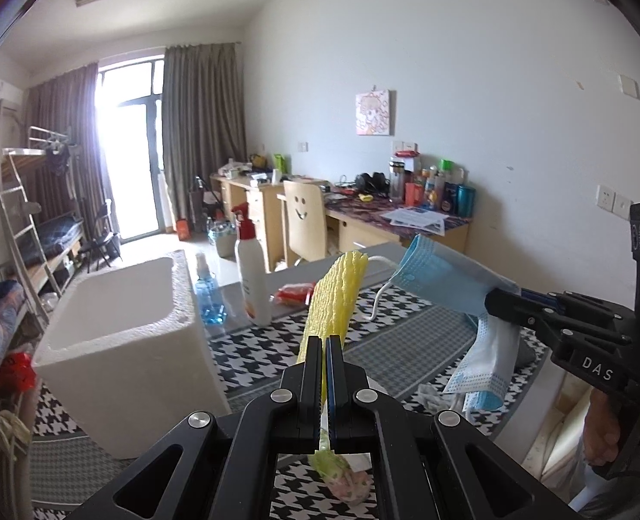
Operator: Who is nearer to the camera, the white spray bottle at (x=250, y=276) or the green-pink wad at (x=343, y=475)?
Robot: green-pink wad
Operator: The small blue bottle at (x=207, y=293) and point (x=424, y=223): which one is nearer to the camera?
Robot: small blue bottle at (x=207, y=293)
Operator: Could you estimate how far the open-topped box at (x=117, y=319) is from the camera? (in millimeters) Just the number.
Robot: 268
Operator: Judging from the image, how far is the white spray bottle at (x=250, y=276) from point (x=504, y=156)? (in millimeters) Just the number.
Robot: 1175
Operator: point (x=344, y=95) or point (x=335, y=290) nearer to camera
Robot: point (x=335, y=290)
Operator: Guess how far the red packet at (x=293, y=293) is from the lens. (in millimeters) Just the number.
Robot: 478
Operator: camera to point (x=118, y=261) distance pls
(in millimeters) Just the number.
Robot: 2455
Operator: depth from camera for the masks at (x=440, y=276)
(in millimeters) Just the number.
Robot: 155
